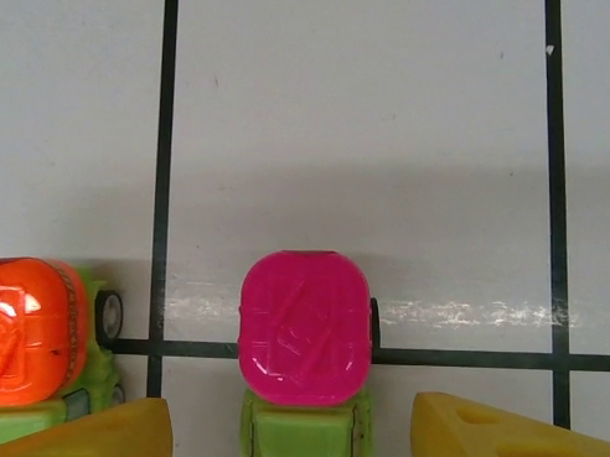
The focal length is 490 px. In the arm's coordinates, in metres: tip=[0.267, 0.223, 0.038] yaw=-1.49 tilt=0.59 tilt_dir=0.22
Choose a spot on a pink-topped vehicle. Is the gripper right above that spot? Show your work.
Pink-topped vehicle: at (303, 326)
Where the gripper would land: (289, 422)
Offset right in the image ≈ 0.004 m
Offset up in the image ≈ 0.019 m
Image right, in the arm's axes = (cos(yaw), sin(yaw)) = (cos(-1.49), sin(-1.49)) = (0.081, -0.997)
Image up, in the arm's axes = (-sin(yaw), cos(yaw)) = (0.997, 0.081)
Move = offset right × image right + offset up × image up = 0.004 × (0.081, -0.997) + 0.019 × (0.997, 0.081) = (0.019, -0.002) m
Goal = tip + move = (0.267, 0.223) + (0.019, -0.002) = (0.286, 0.221) m
Distance to move = √(0.019² + (-0.002)²) = 0.019 m
Lined up (within 0.02 m)? 0.019 < 0.02, so yes
